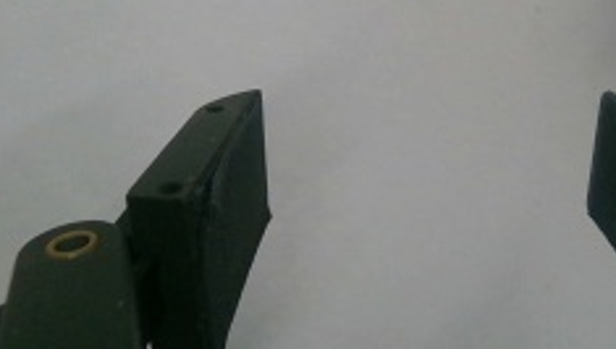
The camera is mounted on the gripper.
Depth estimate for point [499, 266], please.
roughly 18.3cm
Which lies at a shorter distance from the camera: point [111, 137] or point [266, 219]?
point [266, 219]
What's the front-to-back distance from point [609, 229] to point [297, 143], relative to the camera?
roughly 7.3cm
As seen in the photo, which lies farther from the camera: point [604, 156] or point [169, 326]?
point [604, 156]
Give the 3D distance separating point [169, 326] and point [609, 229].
roughly 8.0cm
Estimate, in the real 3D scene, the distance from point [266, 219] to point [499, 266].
roughly 10.1cm
